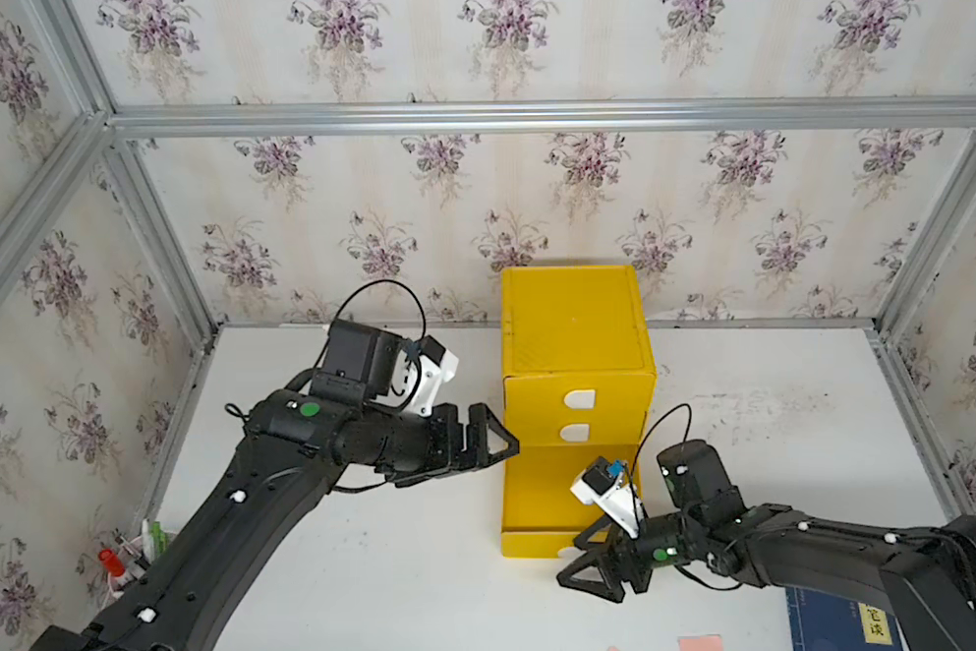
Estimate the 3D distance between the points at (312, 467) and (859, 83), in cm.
88.1
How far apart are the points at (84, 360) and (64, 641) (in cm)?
65.3
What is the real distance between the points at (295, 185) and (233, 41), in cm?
21.2
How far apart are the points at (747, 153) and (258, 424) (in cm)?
81.4
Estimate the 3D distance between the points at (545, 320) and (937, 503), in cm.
62.5
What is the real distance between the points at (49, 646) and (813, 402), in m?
1.032
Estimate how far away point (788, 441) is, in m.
1.095
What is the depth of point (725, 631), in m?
0.896
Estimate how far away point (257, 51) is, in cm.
92.0
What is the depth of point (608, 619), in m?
0.917
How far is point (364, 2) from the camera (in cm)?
87.8
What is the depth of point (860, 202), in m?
1.105
